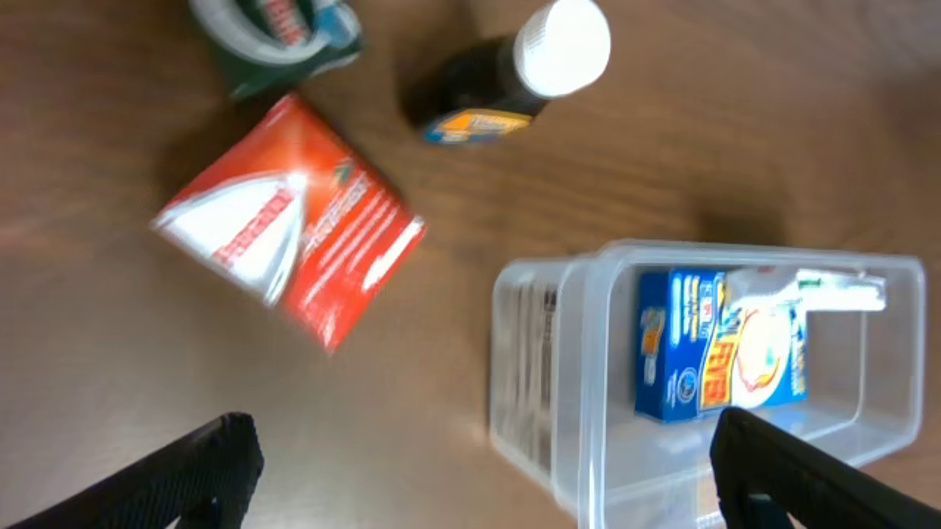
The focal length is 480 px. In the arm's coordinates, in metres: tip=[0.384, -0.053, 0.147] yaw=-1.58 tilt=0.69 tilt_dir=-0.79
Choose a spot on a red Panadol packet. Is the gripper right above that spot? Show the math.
Red Panadol packet: at (288, 218)
Where the gripper would land: (325, 347)
Gap right in the image ≈ -0.016 m
Gap up in the image ≈ 0.054 m
Image right, in the arm's axes = (cos(yaw), sin(yaw)) = (cos(-1.58), sin(-1.58)) = (-0.009, -1.000)
Image up, in the arm's axes = (-sin(yaw), cos(yaw)) = (1.000, -0.009)
Move = gap right × image right + gap up × image up = -0.016 × (-0.009, -1.000) + 0.054 × (1.000, -0.009) = (0.054, 0.016) m
New position = tip + move = (0.384, -0.053) + (0.054, 0.016) = (0.438, -0.037) m
Length of the move = √(0.054² + 0.016²) = 0.056 m
Lined up (within 0.02 m)? 0.056 ≥ 0.02, so no
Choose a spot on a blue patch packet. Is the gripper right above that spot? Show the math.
Blue patch packet: at (721, 360)
Where the gripper would land: (325, 347)
Gap right in the image ≈ 0.270 m
Gap up in the image ≈ -0.029 m
Image right, in the arm's axes = (cos(yaw), sin(yaw)) = (cos(-1.58), sin(-1.58)) = (-0.009, -1.000)
Image up, in the arm's axes = (-sin(yaw), cos(yaw)) = (1.000, -0.009)
Move = gap right × image right + gap up × image up = 0.270 × (-0.009, -1.000) + (-0.029) × (1.000, -0.009) = (-0.031, -0.270) m
New position = tip + move = (0.384, -0.053) + (-0.031, -0.270) = (0.353, -0.323) m
Length of the move = √((-0.031)² + (-0.270)²) = 0.272 m
Lined up (within 0.02 m)? 0.272 ≥ 0.02, so no
